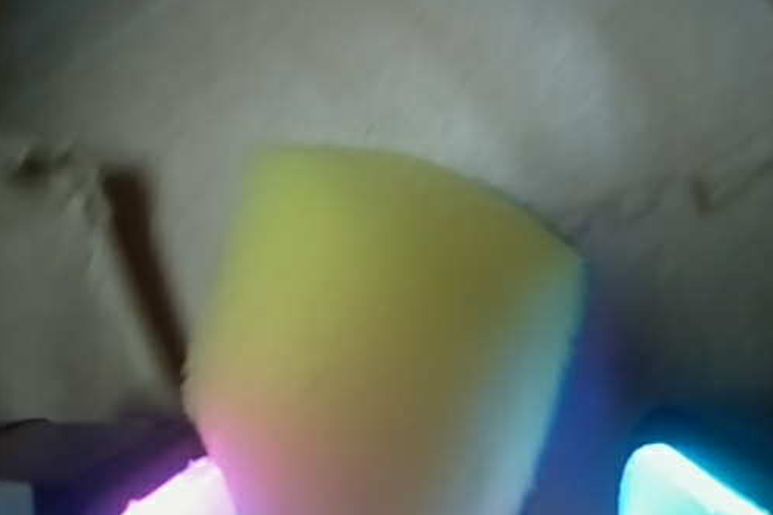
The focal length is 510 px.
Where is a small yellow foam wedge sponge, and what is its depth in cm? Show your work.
Location: (385, 422)
Edges: (192, 354), (538, 459)
Size in pixels = √((538 − 192)² + (459 − 354)²) = 362 px
Actual size ≈ 5.3 cm
Distance from the camera = focal length × actual size ÷ size in pixels = 510 × 5.3 ÷ 362 = 7.5 cm
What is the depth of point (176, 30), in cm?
7.5
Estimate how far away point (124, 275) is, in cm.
7.7
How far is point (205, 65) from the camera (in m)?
0.075
